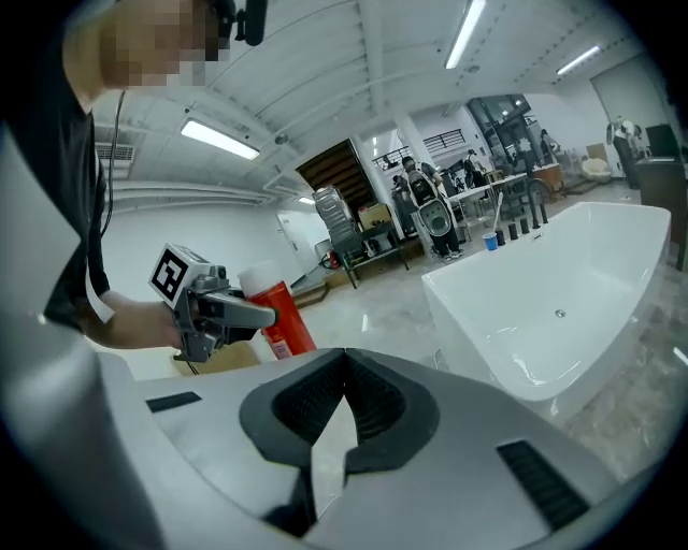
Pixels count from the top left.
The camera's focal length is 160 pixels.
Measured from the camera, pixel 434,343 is 3 ft away.
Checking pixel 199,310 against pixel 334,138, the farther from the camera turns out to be pixel 334,138.
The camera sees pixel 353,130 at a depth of 8 ft.
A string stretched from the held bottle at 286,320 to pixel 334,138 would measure 11 ft.
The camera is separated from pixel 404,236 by 10 ft.
